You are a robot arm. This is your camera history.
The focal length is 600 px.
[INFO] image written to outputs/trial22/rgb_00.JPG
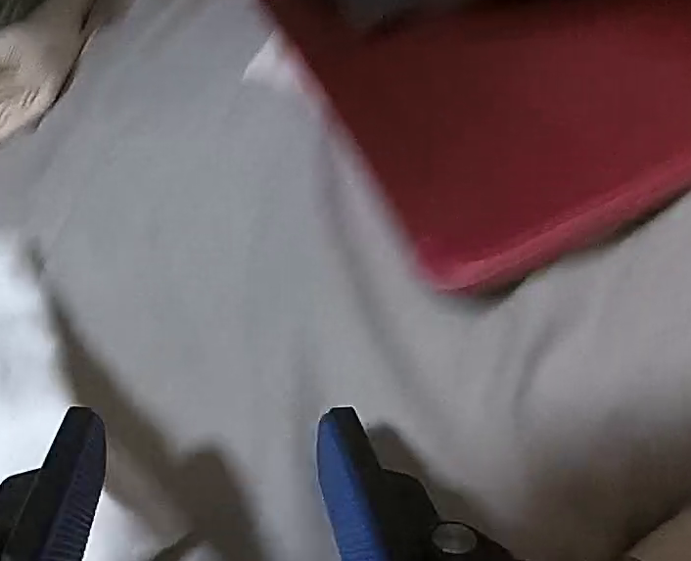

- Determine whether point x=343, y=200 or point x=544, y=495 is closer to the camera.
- Point x=544, y=495.
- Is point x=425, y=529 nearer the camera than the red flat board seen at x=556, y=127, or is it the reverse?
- Point x=425, y=529.
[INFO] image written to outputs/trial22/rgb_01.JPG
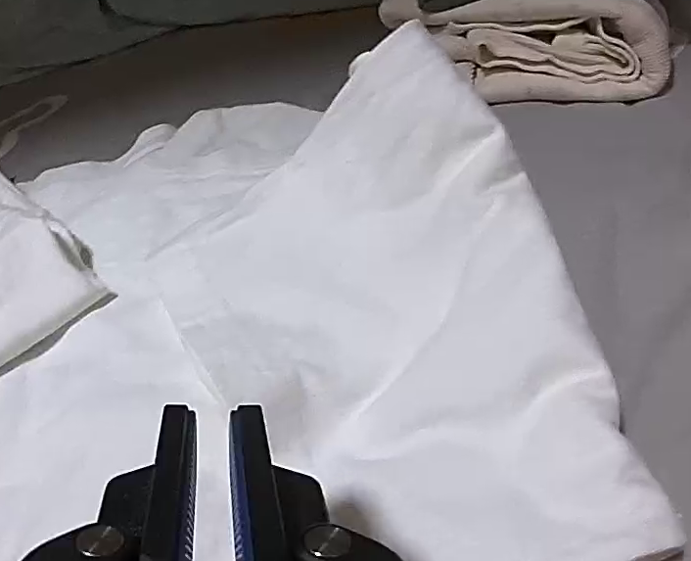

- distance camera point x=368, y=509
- 154 mm.
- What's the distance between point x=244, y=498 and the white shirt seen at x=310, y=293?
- 125 mm.
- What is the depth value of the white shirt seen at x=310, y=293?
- 215 mm.
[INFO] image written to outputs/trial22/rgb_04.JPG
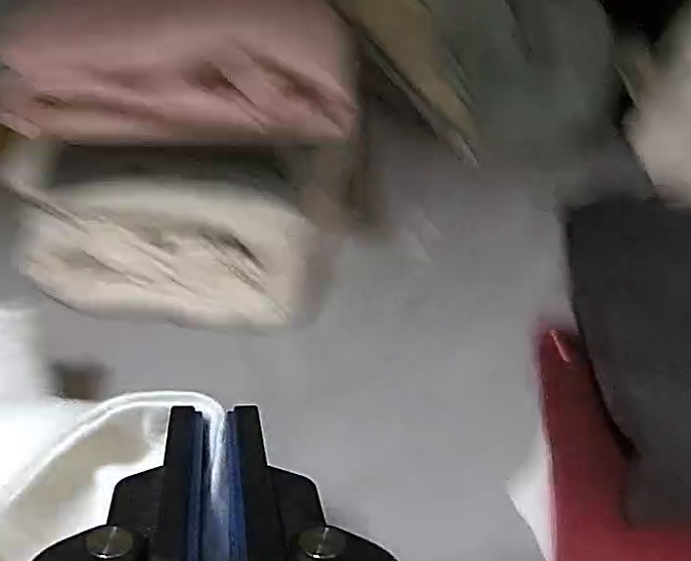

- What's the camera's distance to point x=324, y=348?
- 272 mm.
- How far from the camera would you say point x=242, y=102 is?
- 242 mm.
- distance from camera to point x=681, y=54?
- 327 mm.
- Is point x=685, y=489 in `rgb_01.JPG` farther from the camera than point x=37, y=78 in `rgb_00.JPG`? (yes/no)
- No.
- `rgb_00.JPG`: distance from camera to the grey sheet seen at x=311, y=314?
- 159 mm.
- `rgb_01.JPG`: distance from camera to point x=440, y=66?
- 223 mm.
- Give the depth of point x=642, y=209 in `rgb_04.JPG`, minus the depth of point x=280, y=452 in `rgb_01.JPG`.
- 127 mm.
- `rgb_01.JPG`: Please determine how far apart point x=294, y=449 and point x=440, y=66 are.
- 151 mm.
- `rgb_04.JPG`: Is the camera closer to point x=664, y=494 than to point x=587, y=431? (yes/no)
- Yes.
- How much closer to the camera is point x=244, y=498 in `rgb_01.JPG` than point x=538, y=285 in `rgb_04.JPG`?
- 212 mm.
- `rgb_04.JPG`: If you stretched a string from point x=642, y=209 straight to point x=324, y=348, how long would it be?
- 189 mm.
